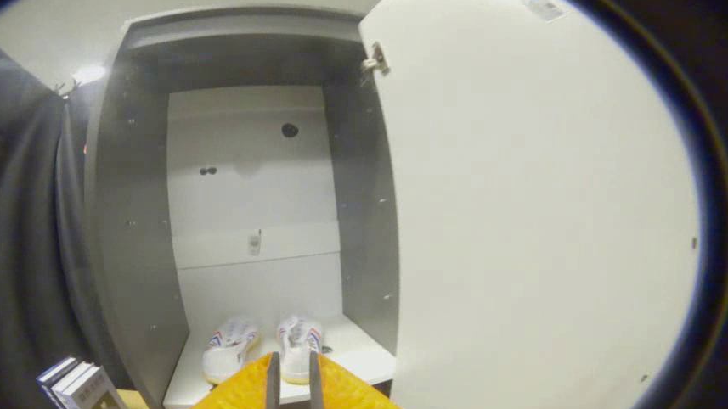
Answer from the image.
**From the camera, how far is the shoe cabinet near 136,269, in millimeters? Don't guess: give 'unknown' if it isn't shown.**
It's 242 millimeters away.

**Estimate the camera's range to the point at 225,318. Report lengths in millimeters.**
It's about 479 millimeters away.

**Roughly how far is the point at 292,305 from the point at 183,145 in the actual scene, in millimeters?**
They're about 462 millimeters apart.

